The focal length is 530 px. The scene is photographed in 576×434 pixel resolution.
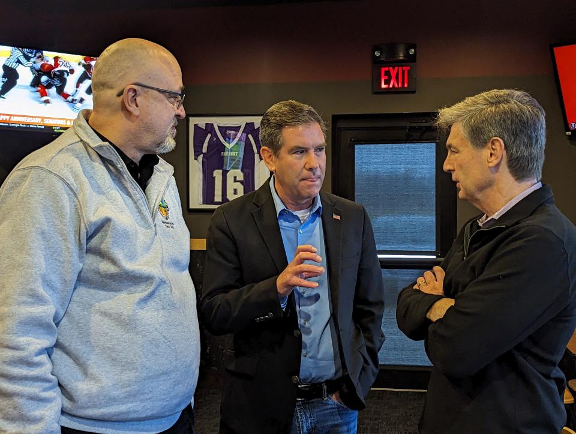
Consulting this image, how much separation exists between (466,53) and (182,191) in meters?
2.89

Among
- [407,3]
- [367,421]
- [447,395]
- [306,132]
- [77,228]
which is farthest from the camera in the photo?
[407,3]

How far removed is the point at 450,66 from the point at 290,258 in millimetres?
3465

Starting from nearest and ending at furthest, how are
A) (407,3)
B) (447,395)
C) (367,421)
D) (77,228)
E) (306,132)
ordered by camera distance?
(77,228) < (447,395) < (306,132) < (367,421) < (407,3)

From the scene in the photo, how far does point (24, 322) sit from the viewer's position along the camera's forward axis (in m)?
1.17

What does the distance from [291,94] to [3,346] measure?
13.4 feet

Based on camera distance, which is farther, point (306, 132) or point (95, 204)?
point (306, 132)

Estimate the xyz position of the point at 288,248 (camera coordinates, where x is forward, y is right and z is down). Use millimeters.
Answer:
(1959, 3, 118)

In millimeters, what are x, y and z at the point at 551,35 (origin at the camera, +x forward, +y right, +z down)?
(4582, 2284, -1575)

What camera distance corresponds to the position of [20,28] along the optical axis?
499 cm

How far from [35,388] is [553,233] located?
1.31 m

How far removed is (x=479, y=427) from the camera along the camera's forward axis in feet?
4.69

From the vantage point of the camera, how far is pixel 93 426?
1293mm

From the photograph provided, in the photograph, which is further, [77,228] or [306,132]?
[306,132]

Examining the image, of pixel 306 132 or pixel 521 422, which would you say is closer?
pixel 521 422

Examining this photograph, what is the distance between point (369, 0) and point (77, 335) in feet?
14.3

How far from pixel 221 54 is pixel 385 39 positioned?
60.7 inches

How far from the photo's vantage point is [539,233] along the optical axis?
1.38m

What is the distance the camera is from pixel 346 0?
483 cm

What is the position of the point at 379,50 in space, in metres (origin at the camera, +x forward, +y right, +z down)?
(4.74, 0.82, -1.49)

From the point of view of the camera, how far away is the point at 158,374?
4.49ft

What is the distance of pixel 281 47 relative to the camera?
4.95m

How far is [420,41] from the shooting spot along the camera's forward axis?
15.6ft
